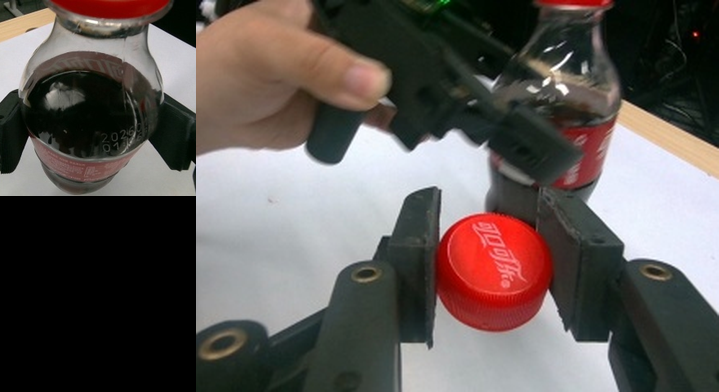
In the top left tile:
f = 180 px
depth reading for the cola bottle at [91, 122]: 6.7 cm.
the surface at [168, 134]/the surface at [54, 119] farther from lens: The surface at [168, 134].
deeper of the surface at [88, 55] and the surface at [171, 72]: The surface at [171, 72].
depth margin the surface at [174, 104] over the surface at [54, 75]: 2.6 cm.
camera range to the surface at [9, 117]: 7.3 cm.
measured distance the surface at [168, 134] to the cola bottle at [91, 122]: 4.4 cm.
point-to-point distance the surface at [174, 104]–the surface at [54, 119]: 5.9 cm.
